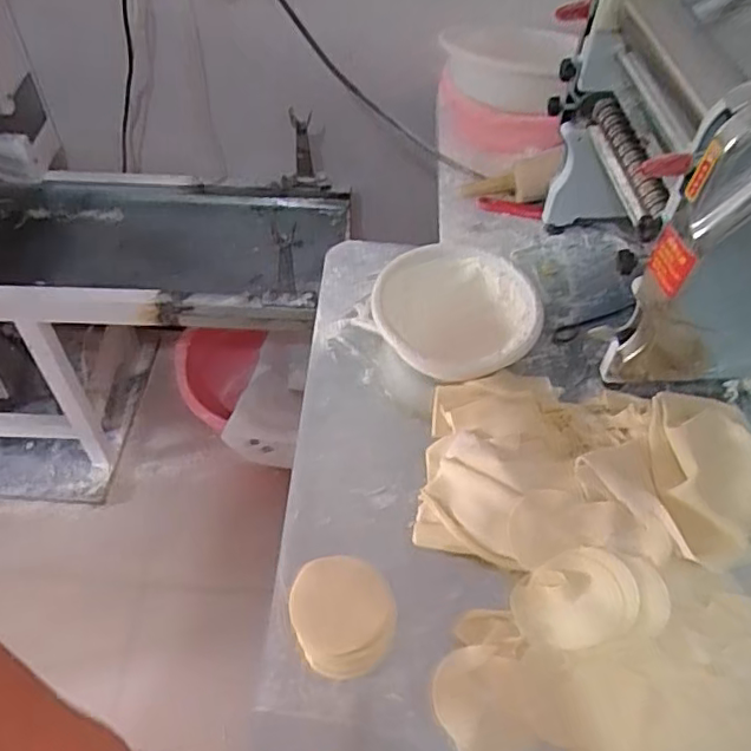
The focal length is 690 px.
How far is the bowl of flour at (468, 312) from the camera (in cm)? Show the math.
Edge pixels: (370, 312), (543, 312)
True size: about 20.6 cm
Size in pixels = 543 - 370 = 173 px
Depth = focal length * true size / size in pixels = 690 * 20.6 / 173 = 82.2 cm
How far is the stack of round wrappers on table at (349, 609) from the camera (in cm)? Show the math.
Edge pixels: (341, 554), (341, 679)
True size: about 11.1 cm
Size in pixels = 679 - 554 = 125 px
Depth = focal length * true size / size in pixels = 690 * 11.1 / 125 = 61.3 cm
